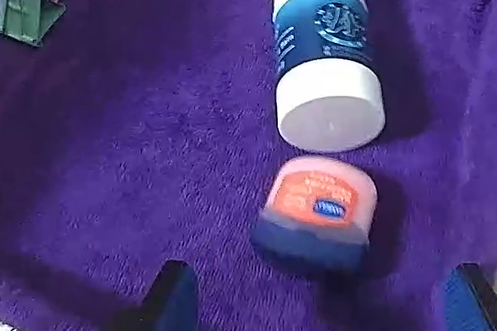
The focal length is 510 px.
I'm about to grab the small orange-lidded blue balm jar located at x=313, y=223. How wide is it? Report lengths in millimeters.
Approximately 33 millimeters.
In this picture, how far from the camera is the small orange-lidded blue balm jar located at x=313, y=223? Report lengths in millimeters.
Approximately 148 millimeters.
